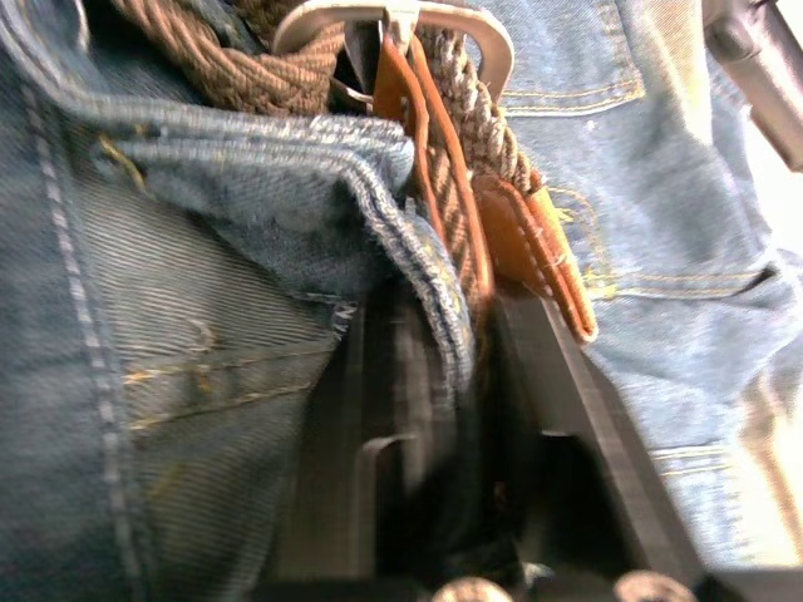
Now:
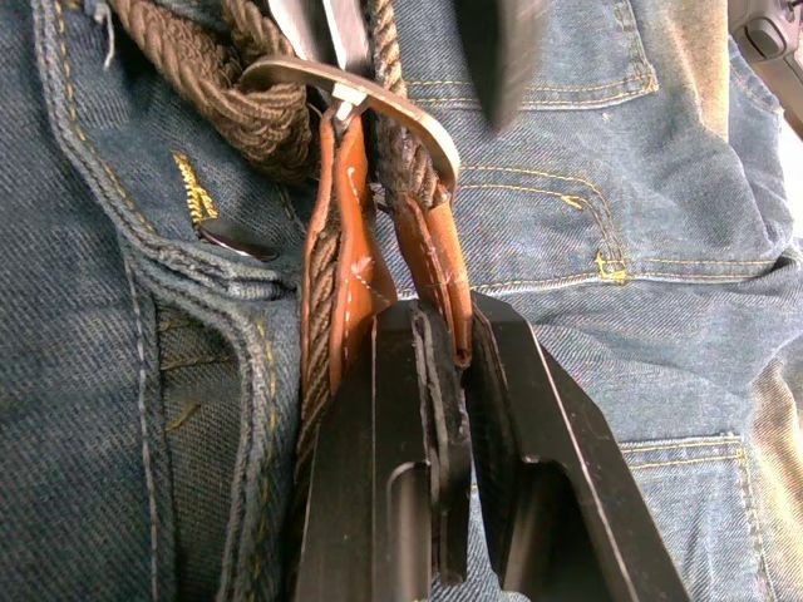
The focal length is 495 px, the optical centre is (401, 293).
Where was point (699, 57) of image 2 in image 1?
[682, 64]
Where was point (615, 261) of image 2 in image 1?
[605, 276]
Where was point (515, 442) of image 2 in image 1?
on the gripper
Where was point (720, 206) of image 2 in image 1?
[707, 214]
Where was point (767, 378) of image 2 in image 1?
[753, 387]
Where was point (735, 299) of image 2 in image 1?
[723, 310]
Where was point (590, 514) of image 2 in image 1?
on the gripper
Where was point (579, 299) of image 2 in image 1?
hidden
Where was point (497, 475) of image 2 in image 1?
on the gripper
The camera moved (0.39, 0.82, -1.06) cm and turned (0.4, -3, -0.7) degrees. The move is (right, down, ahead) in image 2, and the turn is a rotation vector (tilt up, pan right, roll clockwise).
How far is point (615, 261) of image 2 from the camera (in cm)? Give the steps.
Same point in image 1: (605, 276)
Lens distortion: small
Corrected for the turn = (605, 276) rotated by (-0.4, 3, 0.7) degrees = (636, 282)
Parallax in x = 636 - 615 = 21 px
Pixels from centre = 636 - 401 = 235 px
Depth = (focal length * move right - pixels from centre * move ahead) / parallax = (495 * 0.39 - 235 * (-1.06)) / 21 = (193.05 - (-249.1)) / 21 = 442.15 / 21 = 21.1 cm
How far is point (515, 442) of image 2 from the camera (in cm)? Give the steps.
Same point in image 1: it moves with the camera, so can't triangulate
Depth by eye ~ 6.0 cm
